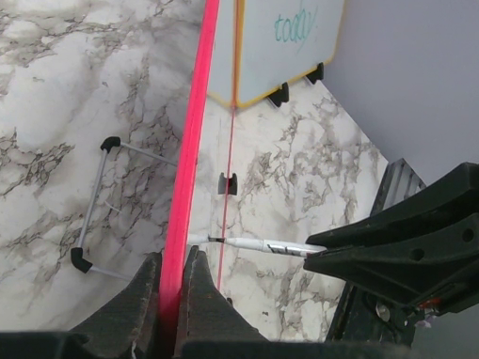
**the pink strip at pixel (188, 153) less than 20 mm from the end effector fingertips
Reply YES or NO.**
NO

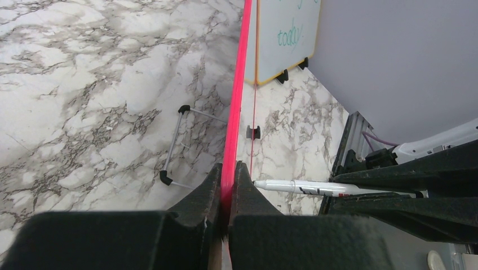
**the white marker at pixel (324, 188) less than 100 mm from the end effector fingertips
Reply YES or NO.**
YES

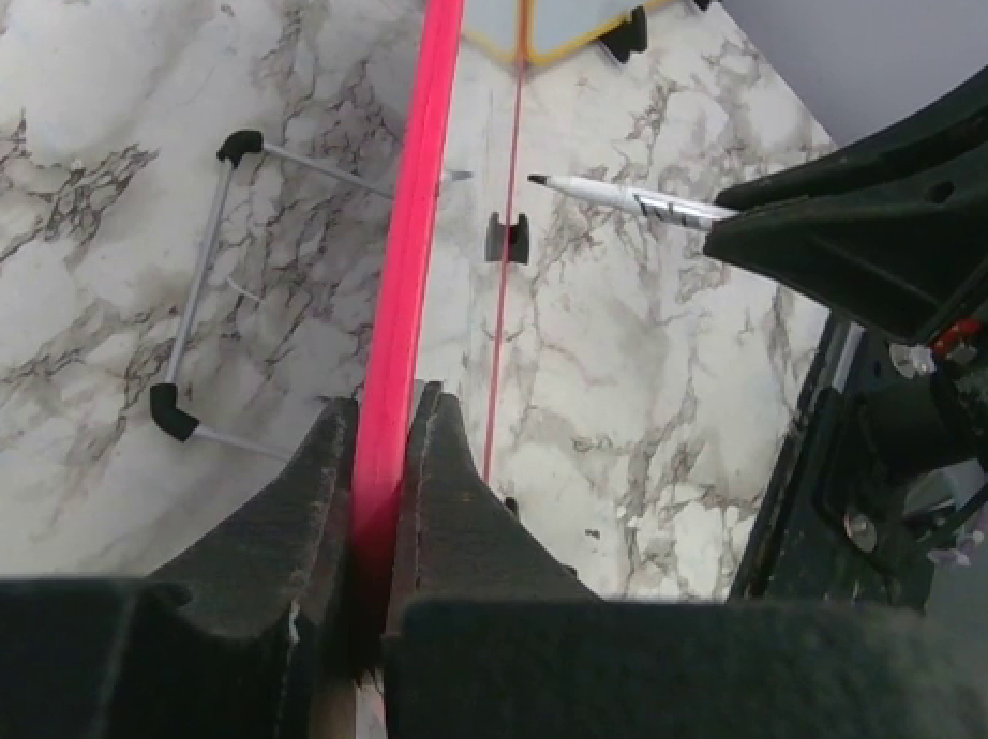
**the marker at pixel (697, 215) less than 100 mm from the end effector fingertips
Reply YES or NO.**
NO

